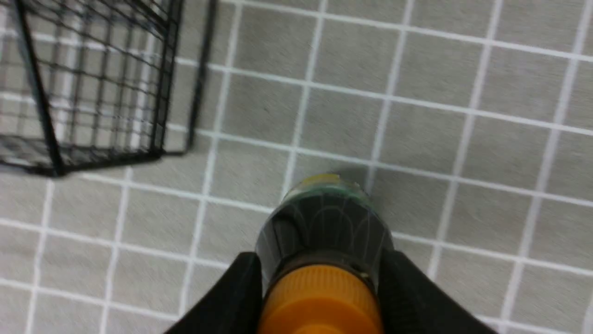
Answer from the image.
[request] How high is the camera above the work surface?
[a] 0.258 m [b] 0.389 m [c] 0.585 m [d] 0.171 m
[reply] [a]
